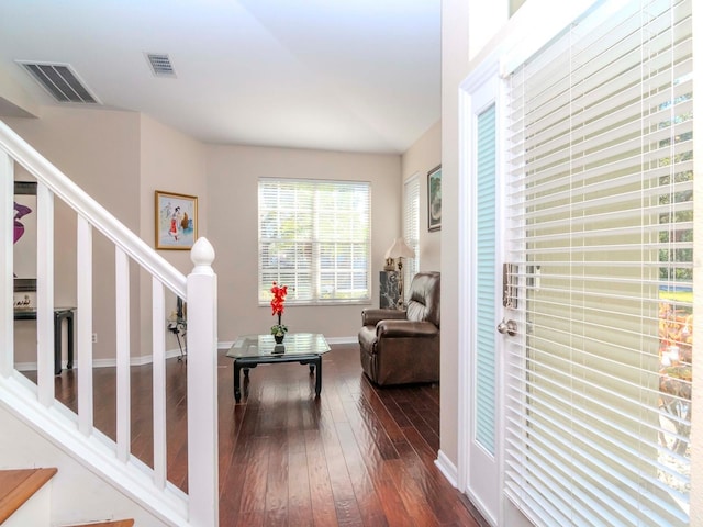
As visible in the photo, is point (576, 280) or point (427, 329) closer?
point (576, 280)

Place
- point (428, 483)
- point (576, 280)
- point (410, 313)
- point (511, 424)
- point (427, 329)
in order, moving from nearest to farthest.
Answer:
point (576, 280) → point (511, 424) → point (428, 483) → point (427, 329) → point (410, 313)

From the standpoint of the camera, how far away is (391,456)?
2.18 m

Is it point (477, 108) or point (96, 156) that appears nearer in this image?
point (477, 108)

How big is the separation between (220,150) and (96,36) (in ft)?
7.49

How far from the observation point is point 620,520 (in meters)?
1.01

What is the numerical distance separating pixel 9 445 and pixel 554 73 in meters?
2.21

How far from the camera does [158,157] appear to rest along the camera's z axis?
166 inches

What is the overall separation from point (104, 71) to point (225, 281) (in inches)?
105

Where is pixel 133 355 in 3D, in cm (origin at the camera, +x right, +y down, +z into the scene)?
(-244, 103, 404)

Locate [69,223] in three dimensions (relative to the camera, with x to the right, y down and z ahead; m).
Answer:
(-3.04, -0.43, 3.89)

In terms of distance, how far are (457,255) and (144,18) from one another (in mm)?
2610

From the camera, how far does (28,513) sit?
1104mm

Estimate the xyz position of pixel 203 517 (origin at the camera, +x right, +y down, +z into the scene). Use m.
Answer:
(-0.53, 0.91, 1.29)

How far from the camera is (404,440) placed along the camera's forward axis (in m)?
2.38

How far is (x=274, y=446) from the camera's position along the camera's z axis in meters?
2.29

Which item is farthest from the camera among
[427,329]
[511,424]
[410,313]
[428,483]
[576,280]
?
[410,313]

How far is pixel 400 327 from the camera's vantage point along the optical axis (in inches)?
132

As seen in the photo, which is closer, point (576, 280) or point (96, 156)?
point (576, 280)

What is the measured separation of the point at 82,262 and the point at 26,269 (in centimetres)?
354

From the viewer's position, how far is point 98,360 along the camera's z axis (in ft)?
13.2

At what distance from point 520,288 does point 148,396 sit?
10.4ft

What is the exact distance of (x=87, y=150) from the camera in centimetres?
393
